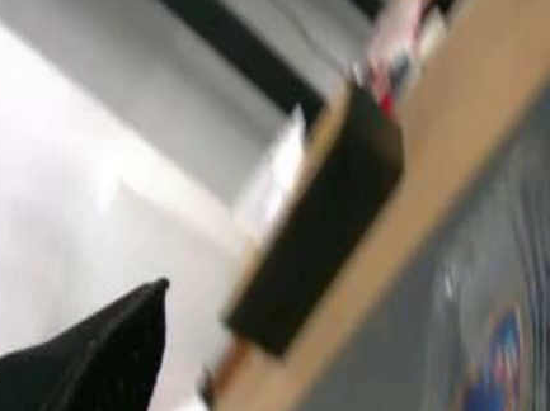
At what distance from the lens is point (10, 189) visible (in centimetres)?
91.5

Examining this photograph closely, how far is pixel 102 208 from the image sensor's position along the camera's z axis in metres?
0.908

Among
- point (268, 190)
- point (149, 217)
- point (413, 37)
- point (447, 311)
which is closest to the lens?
point (447, 311)

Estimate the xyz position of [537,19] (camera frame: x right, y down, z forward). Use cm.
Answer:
(21.7, -11.6, 49.1)

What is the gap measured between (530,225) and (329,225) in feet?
0.932

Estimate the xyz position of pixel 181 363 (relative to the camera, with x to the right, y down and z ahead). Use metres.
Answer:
(-0.141, 0.183, 0.965)

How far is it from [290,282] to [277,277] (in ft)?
0.046

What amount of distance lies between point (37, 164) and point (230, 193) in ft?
0.845

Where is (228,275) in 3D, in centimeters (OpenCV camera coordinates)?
(-6.2, 7.5, 87.7)

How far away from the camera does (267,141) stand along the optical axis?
102.0cm

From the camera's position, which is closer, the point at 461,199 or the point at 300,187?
the point at 461,199

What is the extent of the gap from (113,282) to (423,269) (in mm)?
584

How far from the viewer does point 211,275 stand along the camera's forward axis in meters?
0.883

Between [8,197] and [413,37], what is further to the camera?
[413,37]

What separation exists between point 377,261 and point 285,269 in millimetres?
116

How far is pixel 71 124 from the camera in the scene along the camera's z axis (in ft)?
2.842

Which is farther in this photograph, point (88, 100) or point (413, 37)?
point (413, 37)

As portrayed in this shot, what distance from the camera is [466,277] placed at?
405 millimetres

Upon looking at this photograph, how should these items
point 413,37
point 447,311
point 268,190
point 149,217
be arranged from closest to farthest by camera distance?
point 447,311
point 268,190
point 149,217
point 413,37

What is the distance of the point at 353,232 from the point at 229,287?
0.300 metres

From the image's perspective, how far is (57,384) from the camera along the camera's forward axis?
9.0 centimetres

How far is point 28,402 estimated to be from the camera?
87mm

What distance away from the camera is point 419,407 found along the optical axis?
39.6 cm
